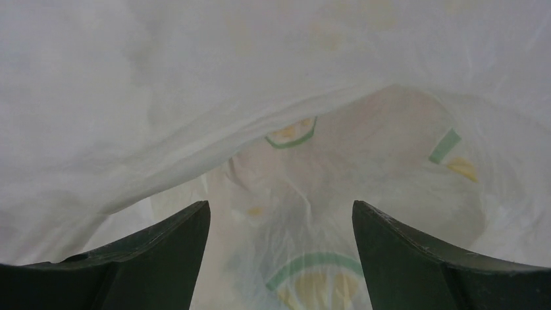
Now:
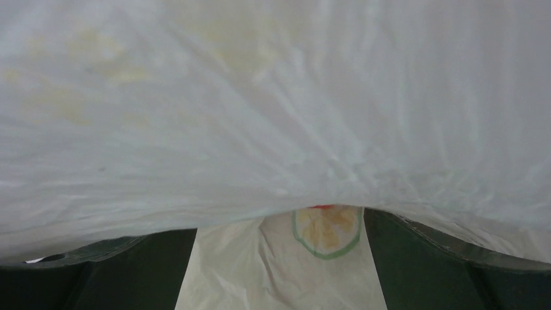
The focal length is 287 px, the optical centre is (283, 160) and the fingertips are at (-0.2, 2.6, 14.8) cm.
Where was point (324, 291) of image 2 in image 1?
[275, 174]
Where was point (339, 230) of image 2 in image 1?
[298, 124]
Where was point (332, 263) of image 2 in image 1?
[285, 151]
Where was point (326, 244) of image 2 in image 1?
[283, 135]
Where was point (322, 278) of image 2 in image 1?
[275, 163]
